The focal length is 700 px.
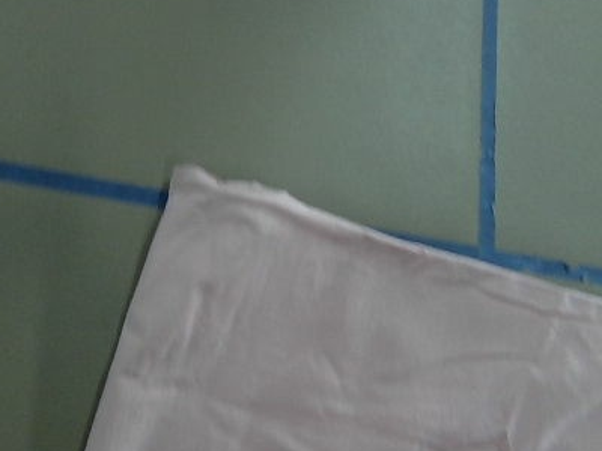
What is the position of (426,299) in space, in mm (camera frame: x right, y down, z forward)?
(68, 40, 382)

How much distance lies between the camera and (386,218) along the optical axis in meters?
0.389

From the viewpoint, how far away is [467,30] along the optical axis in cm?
43.1

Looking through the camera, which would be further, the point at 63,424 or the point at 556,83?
the point at 556,83

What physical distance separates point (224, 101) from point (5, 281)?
14.9 centimetres

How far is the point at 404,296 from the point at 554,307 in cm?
8.8

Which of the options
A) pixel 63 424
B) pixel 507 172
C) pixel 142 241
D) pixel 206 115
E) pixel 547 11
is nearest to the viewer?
pixel 63 424

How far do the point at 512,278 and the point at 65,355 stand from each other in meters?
0.241

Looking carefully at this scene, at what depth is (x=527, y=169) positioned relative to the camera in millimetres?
414

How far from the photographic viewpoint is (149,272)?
35.5cm

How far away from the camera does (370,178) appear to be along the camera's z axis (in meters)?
0.393

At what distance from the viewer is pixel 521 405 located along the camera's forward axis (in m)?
0.378

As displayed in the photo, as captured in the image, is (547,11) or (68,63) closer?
(68,63)

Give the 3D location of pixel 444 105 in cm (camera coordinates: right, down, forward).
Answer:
(8.5, -7.1, 41.4)

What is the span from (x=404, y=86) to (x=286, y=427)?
0.205 meters

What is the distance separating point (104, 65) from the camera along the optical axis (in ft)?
1.248

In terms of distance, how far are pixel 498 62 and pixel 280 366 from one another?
228mm

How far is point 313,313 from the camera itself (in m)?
0.368

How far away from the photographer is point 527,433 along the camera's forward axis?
37.4 centimetres

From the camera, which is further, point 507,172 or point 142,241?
point 507,172

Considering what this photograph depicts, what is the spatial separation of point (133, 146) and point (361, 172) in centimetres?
12.6

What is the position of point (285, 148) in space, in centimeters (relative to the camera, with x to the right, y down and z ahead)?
(-0.9, -4.3, 38.8)

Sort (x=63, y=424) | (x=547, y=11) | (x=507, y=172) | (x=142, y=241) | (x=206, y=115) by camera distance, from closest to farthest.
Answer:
1. (x=63, y=424)
2. (x=142, y=241)
3. (x=206, y=115)
4. (x=507, y=172)
5. (x=547, y=11)
